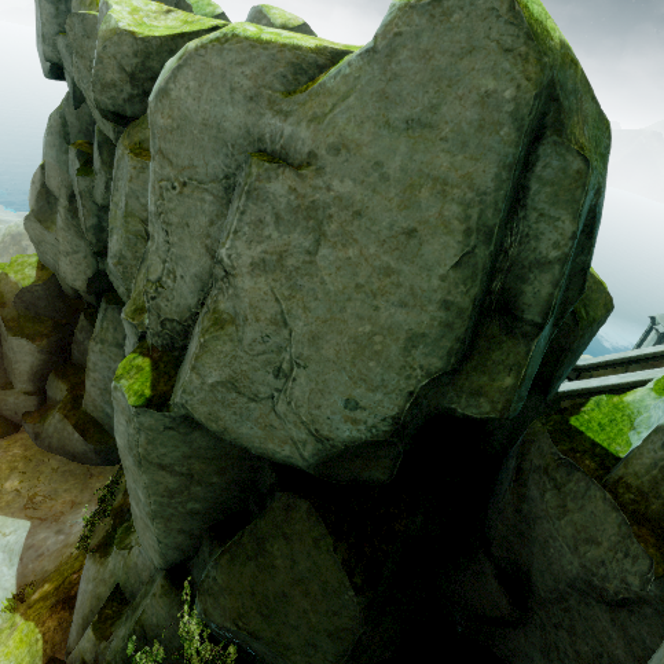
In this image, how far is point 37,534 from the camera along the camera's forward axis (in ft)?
49.4

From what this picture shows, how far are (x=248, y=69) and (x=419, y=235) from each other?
242 cm

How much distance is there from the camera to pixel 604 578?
5267 mm

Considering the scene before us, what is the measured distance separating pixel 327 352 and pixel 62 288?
18402 millimetres

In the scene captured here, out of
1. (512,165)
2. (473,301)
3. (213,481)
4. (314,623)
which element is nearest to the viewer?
(512,165)

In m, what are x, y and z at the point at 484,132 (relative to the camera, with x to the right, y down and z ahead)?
(1.28, -1.69, 3.65)

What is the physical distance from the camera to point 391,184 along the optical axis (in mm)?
3958

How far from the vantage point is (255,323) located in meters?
4.68

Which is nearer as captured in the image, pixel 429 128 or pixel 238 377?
pixel 429 128

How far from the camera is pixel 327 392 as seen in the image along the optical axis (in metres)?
4.75

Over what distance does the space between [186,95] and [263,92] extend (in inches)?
34.3

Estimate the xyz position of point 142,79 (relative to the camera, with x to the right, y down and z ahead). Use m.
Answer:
(-3.50, -4.66, 7.54)

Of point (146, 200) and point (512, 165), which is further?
point (146, 200)

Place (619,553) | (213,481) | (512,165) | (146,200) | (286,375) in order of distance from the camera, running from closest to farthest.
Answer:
(512,165) < (286,375) < (619,553) < (213,481) < (146,200)

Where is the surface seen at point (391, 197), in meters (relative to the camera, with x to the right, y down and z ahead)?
(0.54, -1.25, 3.99)

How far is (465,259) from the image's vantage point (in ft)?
13.2

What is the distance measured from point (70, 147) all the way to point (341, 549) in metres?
14.1

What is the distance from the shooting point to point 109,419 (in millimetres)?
17840

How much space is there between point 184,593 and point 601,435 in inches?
287

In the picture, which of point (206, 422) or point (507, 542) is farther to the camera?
point (507, 542)

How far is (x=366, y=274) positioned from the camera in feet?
14.0

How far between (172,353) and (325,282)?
271 centimetres

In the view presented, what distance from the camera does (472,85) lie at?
356cm
